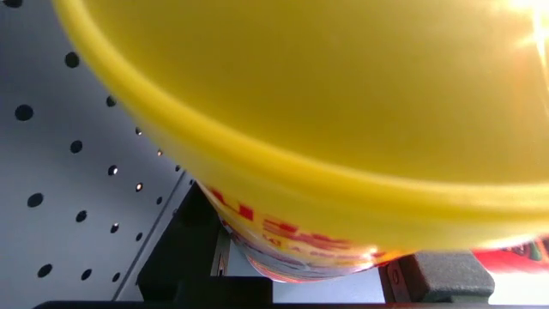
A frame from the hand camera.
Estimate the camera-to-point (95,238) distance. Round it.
Maybe 14 centimeters.

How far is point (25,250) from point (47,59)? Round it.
roughly 7 centimeters

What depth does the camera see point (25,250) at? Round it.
11 centimeters.

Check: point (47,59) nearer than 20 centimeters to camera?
Yes.

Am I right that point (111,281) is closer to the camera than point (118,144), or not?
No.

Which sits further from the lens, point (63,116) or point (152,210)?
point (152,210)

